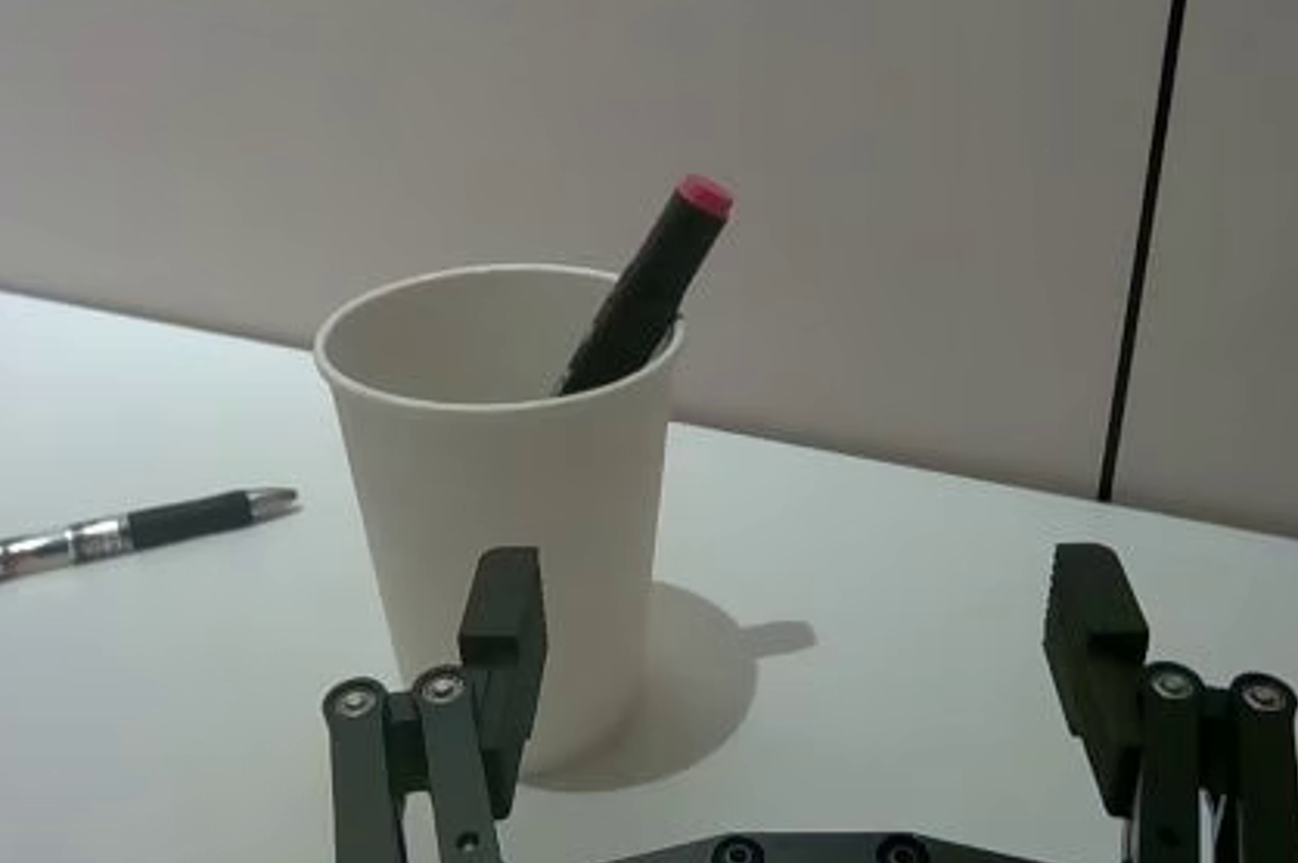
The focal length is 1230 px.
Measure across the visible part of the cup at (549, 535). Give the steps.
Physical span ≈ 12.8 cm
Endpoints: (477, 267), (604, 737)
Span in the image = sqrt((604 - 477)^2 + (737 - 267)^2) = 487 px
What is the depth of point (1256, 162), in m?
0.383
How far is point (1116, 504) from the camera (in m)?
0.446
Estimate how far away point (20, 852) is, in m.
0.286
